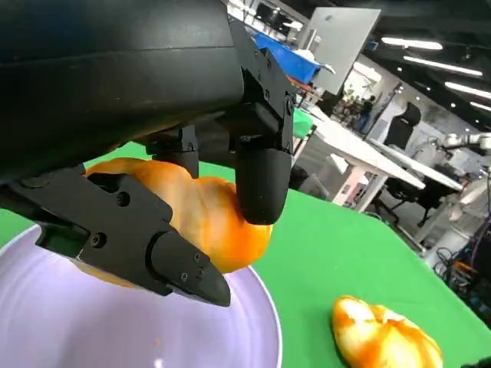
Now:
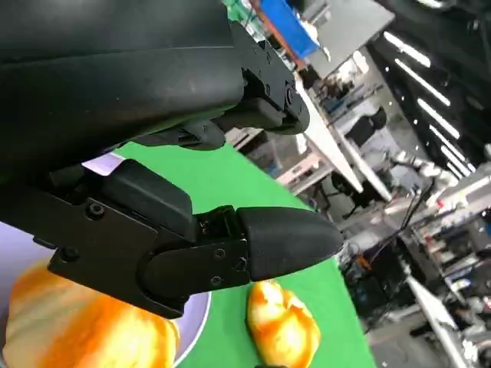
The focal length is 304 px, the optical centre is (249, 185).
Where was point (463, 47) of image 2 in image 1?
[468, 16]
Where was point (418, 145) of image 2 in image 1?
[467, 127]
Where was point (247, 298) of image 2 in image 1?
[330, 326]
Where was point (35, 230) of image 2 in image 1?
on the gripper
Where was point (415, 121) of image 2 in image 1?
[452, 104]
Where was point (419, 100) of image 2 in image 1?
[447, 83]
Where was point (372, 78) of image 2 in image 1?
[388, 83]
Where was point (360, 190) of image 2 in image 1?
[423, 186]
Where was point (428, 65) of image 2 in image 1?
[440, 48]
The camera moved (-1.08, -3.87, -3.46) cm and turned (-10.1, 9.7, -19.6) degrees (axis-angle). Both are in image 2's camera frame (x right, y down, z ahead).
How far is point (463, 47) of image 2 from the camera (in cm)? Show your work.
Match in image 1: (468, 16)
Lens distortion: small
With the camera's turn undone = (468, 16) rotated by (10.1, -9.7, 19.6) degrees = (463, 42)
Parallax in y = 42 - 47 = -5 px, too small to triangulate
Depth by eye: about 406.7 cm
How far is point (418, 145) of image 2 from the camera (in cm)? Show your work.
Match in image 1: (467, 127)
Lens distortion: small
With the camera's turn undone = (467, 127) rotated by (10.1, -9.7, 19.6) degrees = (417, 143)
Parallax in y = 143 - 145 = -2 px, too small to triangulate
Depth by eye: about 524.5 cm
